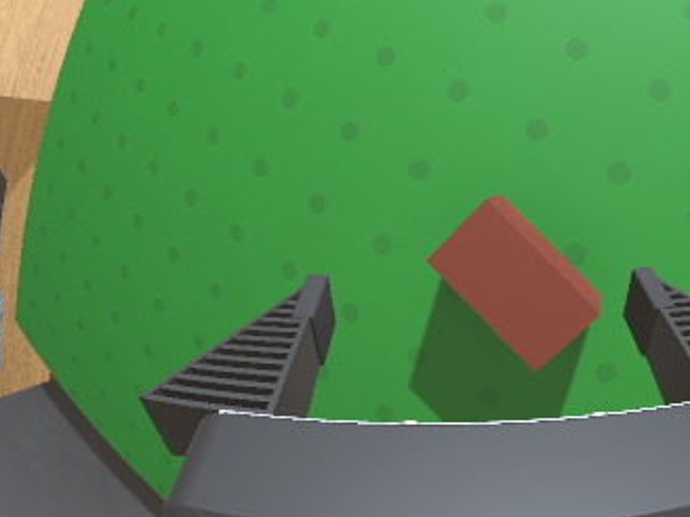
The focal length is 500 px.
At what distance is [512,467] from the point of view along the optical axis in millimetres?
71

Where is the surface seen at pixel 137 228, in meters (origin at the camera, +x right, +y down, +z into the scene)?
(-0.167, -0.019, 0.379)

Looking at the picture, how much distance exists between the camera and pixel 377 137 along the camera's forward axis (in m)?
0.272

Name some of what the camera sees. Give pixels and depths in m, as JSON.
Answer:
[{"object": "block", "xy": [516, 282], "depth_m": 0.210}]

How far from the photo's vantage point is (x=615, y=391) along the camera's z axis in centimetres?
23.3

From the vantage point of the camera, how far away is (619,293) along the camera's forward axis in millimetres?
225

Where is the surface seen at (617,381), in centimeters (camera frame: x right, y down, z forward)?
(14.0, 7.0, 23.2)

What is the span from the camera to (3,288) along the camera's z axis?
77.13 inches

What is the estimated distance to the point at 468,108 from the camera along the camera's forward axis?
0.806 feet

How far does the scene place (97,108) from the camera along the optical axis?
15.34 inches

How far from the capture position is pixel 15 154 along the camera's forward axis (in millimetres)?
1750
